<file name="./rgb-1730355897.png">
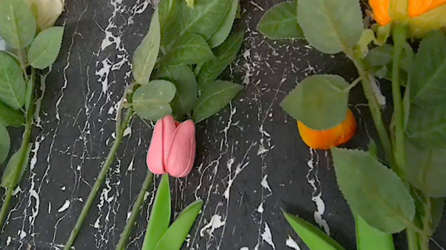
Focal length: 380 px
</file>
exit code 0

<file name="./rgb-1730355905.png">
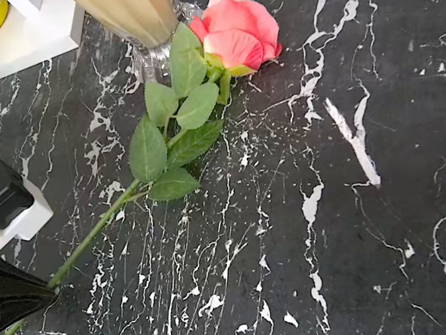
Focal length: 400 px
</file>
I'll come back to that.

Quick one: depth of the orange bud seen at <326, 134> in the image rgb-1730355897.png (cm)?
24.5 cm.

